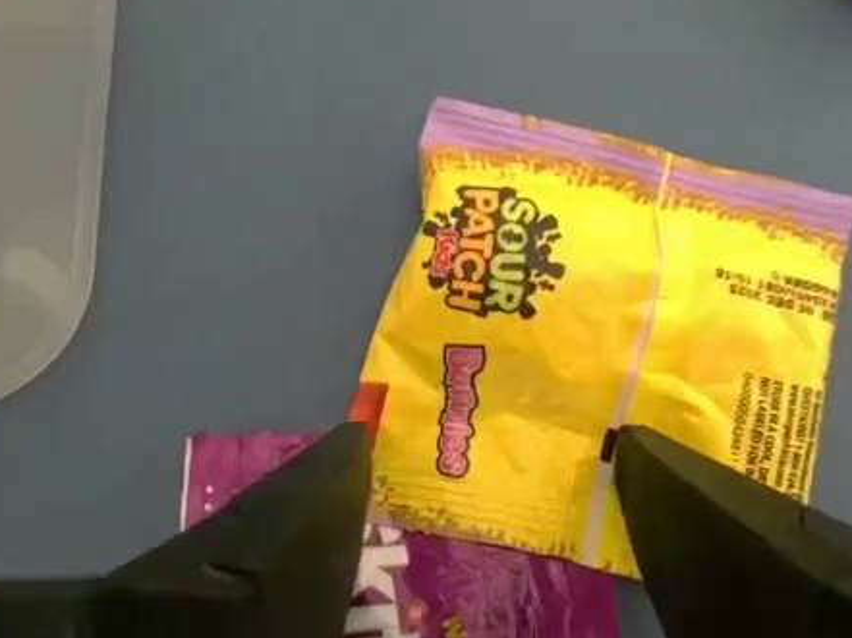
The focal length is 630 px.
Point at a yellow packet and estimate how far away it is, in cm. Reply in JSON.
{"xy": [609, 329], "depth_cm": 10.7}
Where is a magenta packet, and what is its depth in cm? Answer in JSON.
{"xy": [458, 609], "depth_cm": 10.0}
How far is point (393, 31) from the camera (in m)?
0.13
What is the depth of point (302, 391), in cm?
11.2
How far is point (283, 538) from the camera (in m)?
0.07
